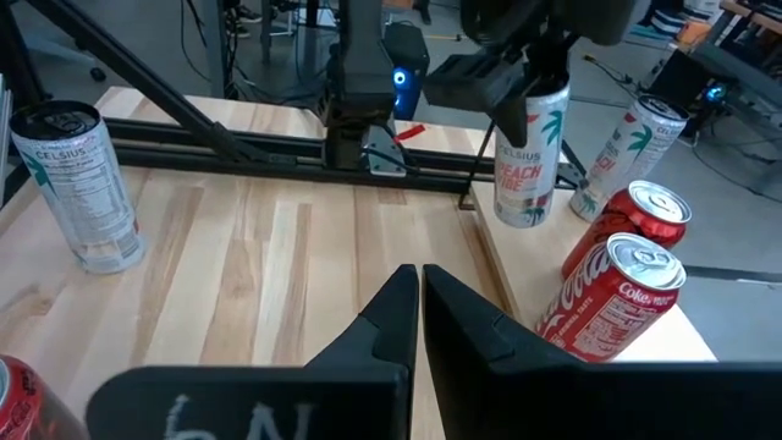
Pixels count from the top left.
how far away is the white canned beverage seen at (58,127) from the camera in this shot
Measure in cm.
approx. 29.0 centimeters

Estimate depth: the Coke can seen at (37,419). Measure in cm.
approx. 20.7 centimeters

What's the range from the camera to the red can seen at (620,289) (cm)?
approx. 27.4 centimeters

